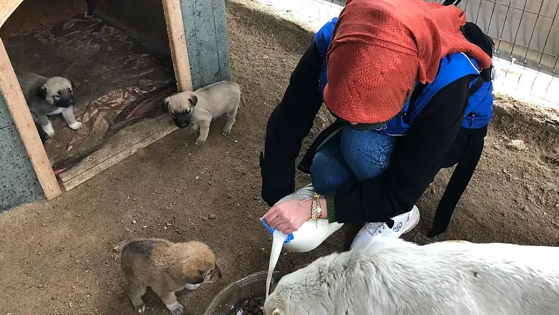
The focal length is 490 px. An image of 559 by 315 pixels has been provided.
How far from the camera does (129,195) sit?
331cm

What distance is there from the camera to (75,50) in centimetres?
457

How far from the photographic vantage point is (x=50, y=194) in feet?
10.7

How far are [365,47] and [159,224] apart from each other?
201cm

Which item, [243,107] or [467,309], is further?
[243,107]

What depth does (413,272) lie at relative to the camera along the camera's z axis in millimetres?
1851

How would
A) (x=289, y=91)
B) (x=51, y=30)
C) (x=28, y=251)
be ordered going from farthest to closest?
(x=51, y=30) > (x=28, y=251) > (x=289, y=91)

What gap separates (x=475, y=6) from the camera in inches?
151

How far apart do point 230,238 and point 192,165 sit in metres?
0.76

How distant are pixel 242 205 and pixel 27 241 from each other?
52.3 inches

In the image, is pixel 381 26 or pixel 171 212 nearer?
pixel 381 26

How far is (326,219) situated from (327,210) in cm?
8

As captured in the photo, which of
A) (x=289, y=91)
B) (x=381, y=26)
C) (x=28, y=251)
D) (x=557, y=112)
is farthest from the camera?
(x=557, y=112)

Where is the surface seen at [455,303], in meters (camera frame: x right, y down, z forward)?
(0.64, 0.53, 1.75)

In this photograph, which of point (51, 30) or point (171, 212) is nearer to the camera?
point (171, 212)

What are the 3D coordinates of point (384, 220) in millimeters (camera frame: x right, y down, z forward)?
(495, 296, 2283)

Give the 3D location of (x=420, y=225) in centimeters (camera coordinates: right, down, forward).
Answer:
(89, 42, 303)

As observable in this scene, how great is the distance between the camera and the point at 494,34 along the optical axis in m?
3.87

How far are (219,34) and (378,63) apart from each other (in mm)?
2425

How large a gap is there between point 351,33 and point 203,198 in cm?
194

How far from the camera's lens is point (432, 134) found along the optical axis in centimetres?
196

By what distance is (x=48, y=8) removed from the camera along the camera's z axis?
498 centimetres

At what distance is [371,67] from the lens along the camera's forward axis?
1.56 metres
